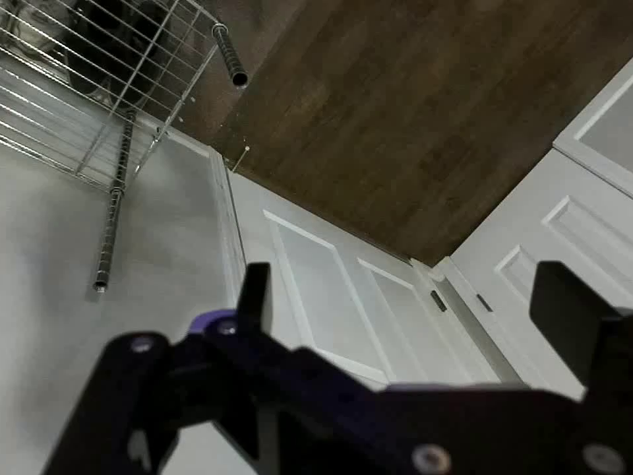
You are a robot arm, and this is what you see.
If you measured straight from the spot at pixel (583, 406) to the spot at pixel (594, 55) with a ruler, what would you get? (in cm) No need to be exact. ~204 centimetres
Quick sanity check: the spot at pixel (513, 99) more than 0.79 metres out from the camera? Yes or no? yes
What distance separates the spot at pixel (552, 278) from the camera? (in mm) ~148 millimetres
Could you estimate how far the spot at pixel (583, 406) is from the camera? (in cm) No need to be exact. ~8 centimetres
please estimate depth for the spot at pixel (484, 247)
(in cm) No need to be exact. ~199 centimetres
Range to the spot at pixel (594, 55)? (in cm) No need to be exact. ~174 centimetres
